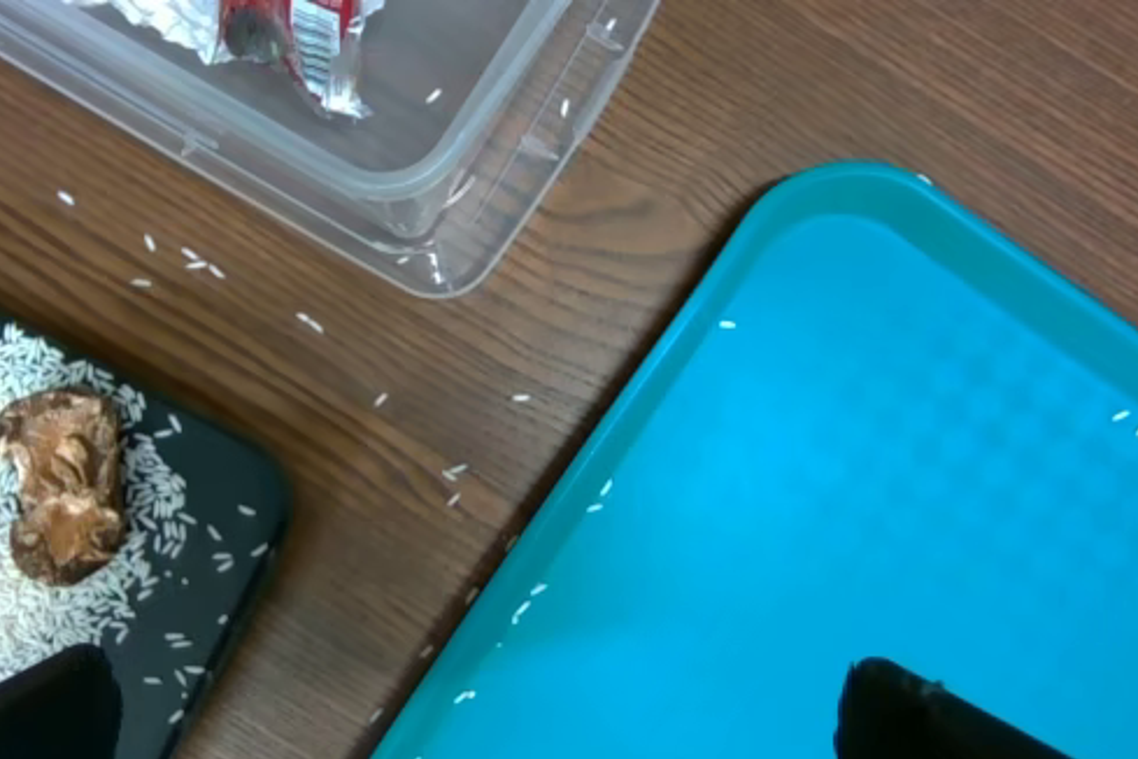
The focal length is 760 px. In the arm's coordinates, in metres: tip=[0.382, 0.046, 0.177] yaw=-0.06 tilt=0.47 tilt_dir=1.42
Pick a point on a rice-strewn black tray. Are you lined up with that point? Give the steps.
Rice-strewn black tray: pixel (196, 606)
Going straight down, the gripper lands at: (455, 521)
Offset right in the picture ≈ -0.093 m
Offset up in the picture ≈ -0.031 m
Picture right, in the arm's axes = (cos(yaw), sin(yaw)) = (cos(-0.06), sin(-0.06)) = (0.998, -0.060)
Picture up, in the arm's axes = (-sin(yaw), cos(yaw)) = (0.060, 0.998)
Move = offset right × picture right + offset up × picture up = -0.093 × (0.998, -0.060) + (-0.031) × (0.060, 0.998) = (-0.095, -0.025) m
Goal = tip + move = (0.382, 0.046) + (-0.095, -0.025) = (0.287, 0.021) m
Distance to move = √((-0.095)² + (-0.025)²) = 0.098 m
Lined up (within 0.02 m)? 0.098 ≥ 0.02, so no
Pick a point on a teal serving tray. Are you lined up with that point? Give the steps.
Teal serving tray: pixel (894, 473)
Going straight down, the gripper lands at: (455, 521)
Offset right in the picture ≈ 0.163 m
Offset up in the picture ≈ 0.019 m
Picture right, in the arm's axes = (cos(yaw), sin(yaw)) = (cos(-0.06), sin(-0.06)) = (0.998, -0.060)
Picture up, in the arm's axes = (-sin(yaw), cos(yaw)) = (0.060, 0.998)
Move = offset right × picture right + offset up × picture up = 0.163 × (0.998, -0.060) + 0.019 × (0.060, 0.998) = (0.164, 0.009) m
Goal = tip + move = (0.382, 0.046) + (0.164, 0.009) = (0.546, 0.055) m
Distance to move = √(0.164² + 0.009²) = 0.164 m
Lined up (within 0.02 m)? 0.164 ≥ 0.02, so no
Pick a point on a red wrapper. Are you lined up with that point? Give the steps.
Red wrapper: pixel (289, 33)
Going straight down, the gripper lands at: (455, 521)
Offset right in the picture ≈ -0.053 m
Offset up in the picture ≈ 0.153 m
Picture right, in the arm's axes = (cos(yaw), sin(yaw)) = (cos(-0.06), sin(-0.06)) = (0.998, -0.060)
Picture up, in the arm's axes = (-sin(yaw), cos(yaw)) = (0.060, 0.998)
Move = offset right × picture right + offset up × picture up = -0.053 × (0.998, -0.060) + 0.153 × (0.060, 0.998) = (-0.044, 0.156) m
Goal = tip + move = (0.382, 0.046) + (-0.044, 0.156) = (0.338, 0.202) m
Distance to move = √((-0.044)² + 0.156²) = 0.162 m
Lined up (within 0.02 m)? 0.162 ≥ 0.02, so no
